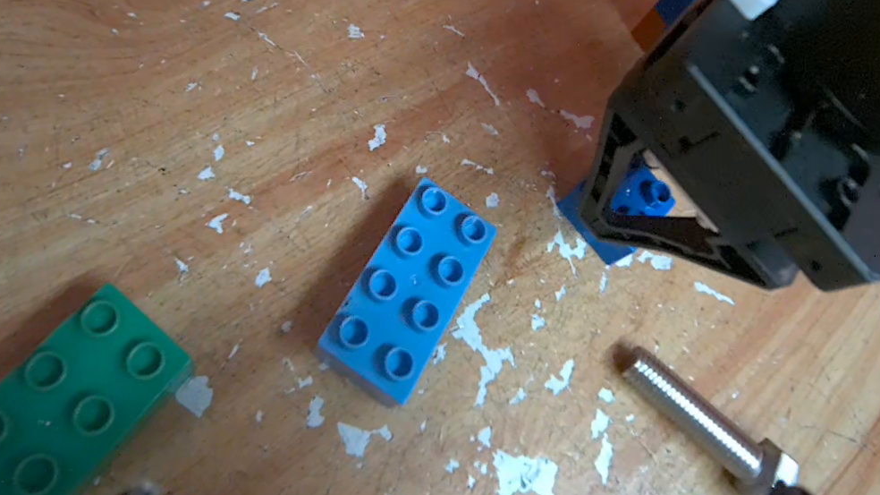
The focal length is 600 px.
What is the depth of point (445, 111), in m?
0.244
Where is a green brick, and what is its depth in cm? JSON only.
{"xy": [12, 463], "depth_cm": 14.7}
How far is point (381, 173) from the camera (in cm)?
22.5
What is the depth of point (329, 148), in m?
0.223
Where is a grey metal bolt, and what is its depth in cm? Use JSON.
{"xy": [757, 463], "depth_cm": 21.0}
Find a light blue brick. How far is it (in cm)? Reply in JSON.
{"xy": [393, 317], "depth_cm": 18.7}
